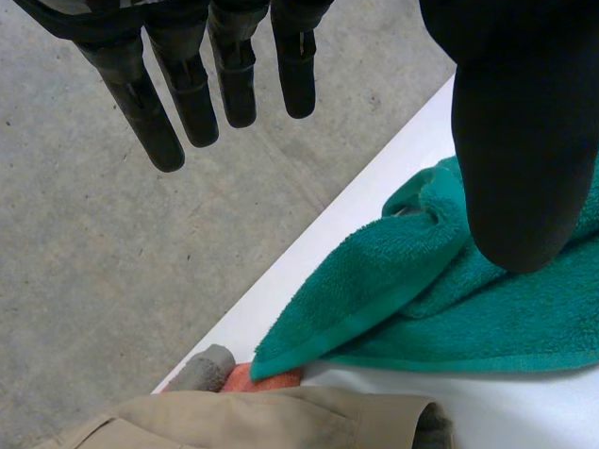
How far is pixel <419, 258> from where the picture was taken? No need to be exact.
9 inches or so.
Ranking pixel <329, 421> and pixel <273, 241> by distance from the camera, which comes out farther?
The more distant is pixel <273, 241>.
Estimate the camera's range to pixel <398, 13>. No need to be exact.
Roughly 27 inches from the viewpoint.
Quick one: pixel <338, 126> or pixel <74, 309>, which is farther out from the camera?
Probably pixel <338, 126>.
